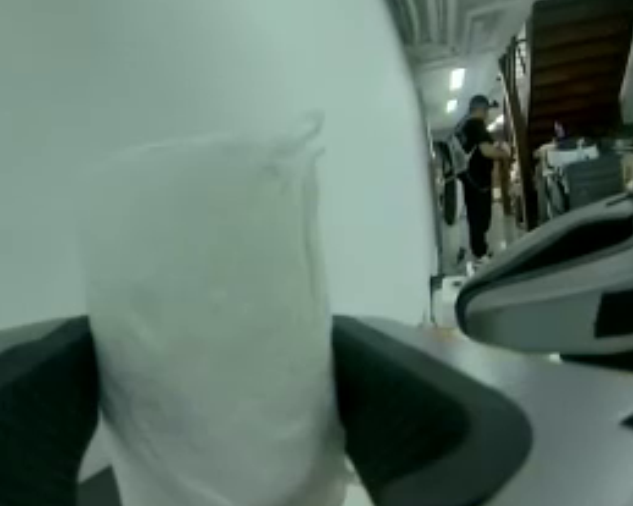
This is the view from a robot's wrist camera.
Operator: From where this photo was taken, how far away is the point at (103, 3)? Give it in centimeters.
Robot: It's roughly 13.0cm from the lens.
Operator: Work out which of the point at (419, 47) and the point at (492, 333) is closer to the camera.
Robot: The point at (492, 333) is closer to the camera.
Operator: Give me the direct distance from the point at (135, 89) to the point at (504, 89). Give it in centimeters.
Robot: Somewhere around 570.2cm.
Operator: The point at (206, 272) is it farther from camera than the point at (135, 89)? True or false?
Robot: False.
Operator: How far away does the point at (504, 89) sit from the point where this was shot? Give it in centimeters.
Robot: 472.4cm or so.
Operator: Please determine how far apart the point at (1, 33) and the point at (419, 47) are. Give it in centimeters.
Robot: About 390.1cm apart.
